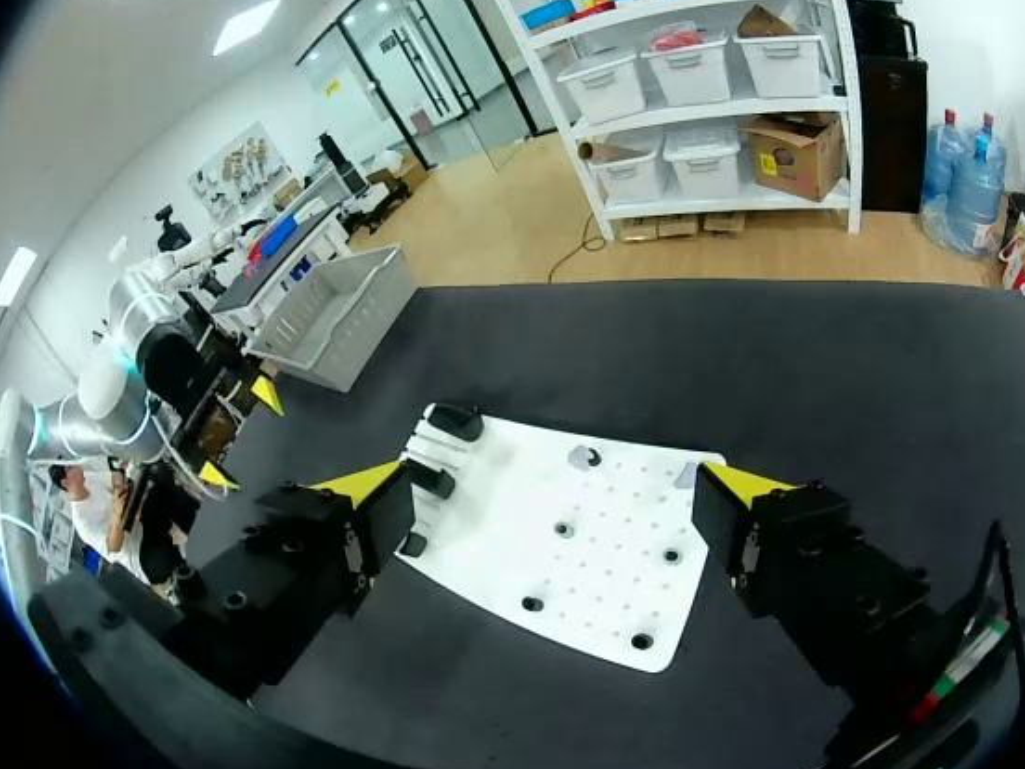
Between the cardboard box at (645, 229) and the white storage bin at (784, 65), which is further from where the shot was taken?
cardboard box
